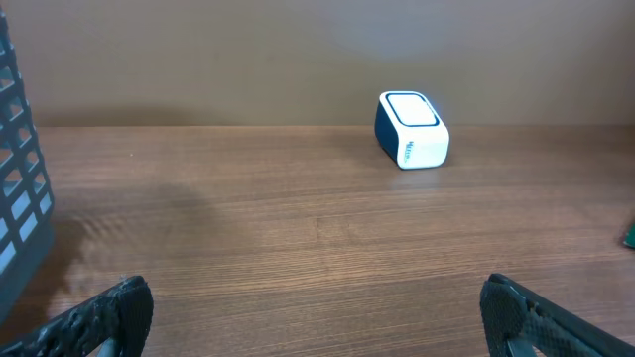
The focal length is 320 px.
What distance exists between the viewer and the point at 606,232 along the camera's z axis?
0.404 meters

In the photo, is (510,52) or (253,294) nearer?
(253,294)

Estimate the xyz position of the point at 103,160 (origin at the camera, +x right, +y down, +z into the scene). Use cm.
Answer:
(-31.0, -2.8, 45.9)

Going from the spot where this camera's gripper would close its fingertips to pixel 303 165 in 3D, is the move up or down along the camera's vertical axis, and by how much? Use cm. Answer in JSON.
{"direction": "up", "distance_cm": 5.6}

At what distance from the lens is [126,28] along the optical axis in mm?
482

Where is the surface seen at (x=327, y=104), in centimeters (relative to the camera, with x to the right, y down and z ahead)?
(1.6, -14.1, 60.6)

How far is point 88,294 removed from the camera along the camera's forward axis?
0.274 meters

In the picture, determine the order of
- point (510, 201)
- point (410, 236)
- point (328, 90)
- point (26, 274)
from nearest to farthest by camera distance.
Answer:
point (26, 274)
point (410, 236)
point (510, 201)
point (328, 90)

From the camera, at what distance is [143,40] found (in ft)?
1.625

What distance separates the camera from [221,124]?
59.2 cm

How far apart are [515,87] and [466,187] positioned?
336 millimetres

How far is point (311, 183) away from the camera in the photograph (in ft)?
1.466

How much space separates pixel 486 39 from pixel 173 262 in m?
0.631

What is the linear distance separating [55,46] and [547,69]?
34.57 inches

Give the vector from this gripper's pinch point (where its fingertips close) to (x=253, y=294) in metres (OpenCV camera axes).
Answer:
(-0.058, 0.069, 0.192)

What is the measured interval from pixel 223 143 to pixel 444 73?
0.431 meters

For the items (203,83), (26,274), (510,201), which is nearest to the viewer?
(26,274)

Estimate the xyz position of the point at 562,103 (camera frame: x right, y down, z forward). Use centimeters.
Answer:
(53.4, -16.7, 70.2)

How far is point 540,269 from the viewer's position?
340mm

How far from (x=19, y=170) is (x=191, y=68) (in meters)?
0.329

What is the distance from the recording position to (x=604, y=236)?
39.6cm

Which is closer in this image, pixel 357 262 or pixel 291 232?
pixel 357 262

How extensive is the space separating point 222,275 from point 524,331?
0.272 metres

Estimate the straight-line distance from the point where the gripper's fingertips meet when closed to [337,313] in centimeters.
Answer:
19.9

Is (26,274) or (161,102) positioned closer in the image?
(26,274)

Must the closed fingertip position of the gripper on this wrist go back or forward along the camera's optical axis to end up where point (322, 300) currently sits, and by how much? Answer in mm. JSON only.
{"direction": "forward", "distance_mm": 191}

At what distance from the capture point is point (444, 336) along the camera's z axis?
26.5cm
